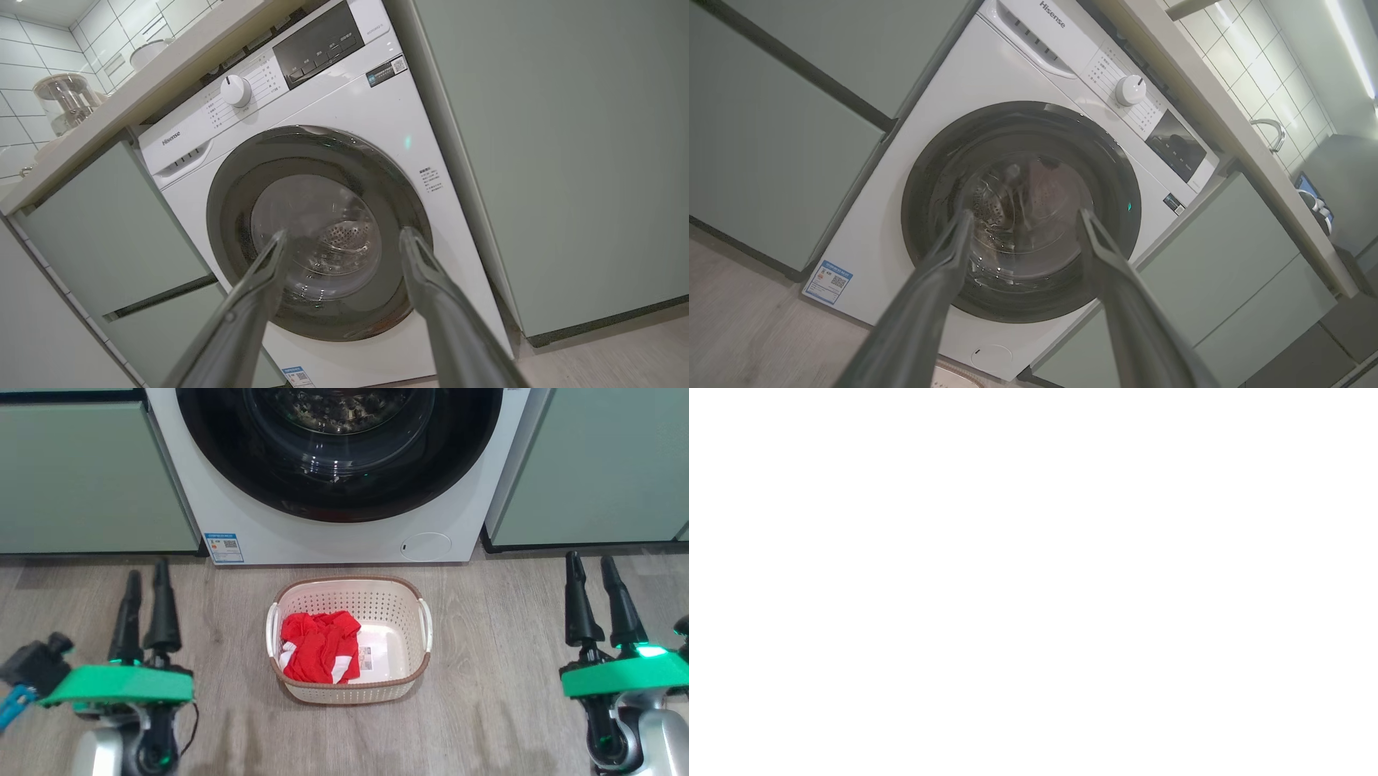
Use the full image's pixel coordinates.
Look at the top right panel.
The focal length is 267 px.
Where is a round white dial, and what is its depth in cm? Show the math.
Position in the image: (1131, 90)
Edges: (1114, 90), (1146, 90)
Apparent size = 1146 - 1114 = 32 px
Actual size ≈ 6.3 cm
Distance = focal length × actual size / apparent size = 267 × 6.3 / 32 = 52.6 cm
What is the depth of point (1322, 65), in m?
1.080
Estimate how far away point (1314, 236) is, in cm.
71.1
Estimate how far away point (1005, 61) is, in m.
0.458
